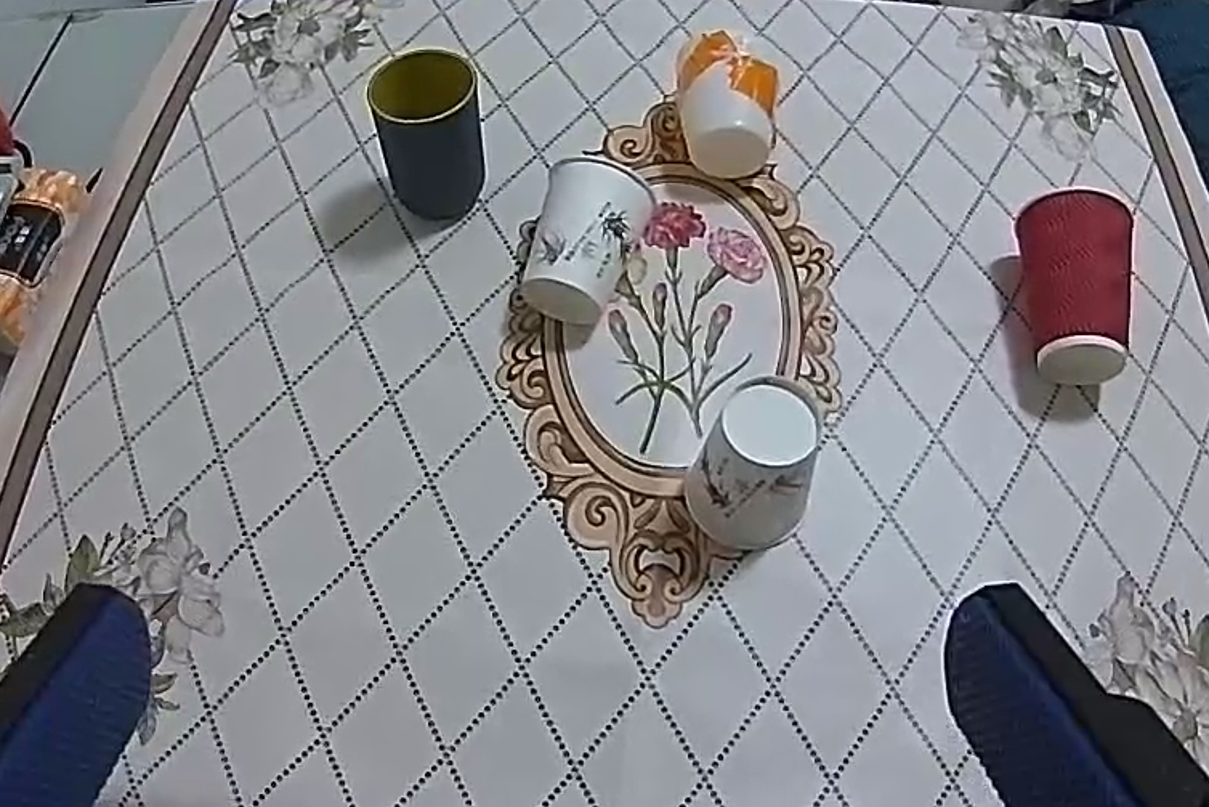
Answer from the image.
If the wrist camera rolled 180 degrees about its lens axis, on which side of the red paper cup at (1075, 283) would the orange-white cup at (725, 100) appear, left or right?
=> right
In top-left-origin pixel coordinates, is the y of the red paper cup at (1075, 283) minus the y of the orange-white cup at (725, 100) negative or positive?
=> positive
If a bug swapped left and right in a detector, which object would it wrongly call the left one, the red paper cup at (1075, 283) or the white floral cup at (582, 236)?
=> the red paper cup
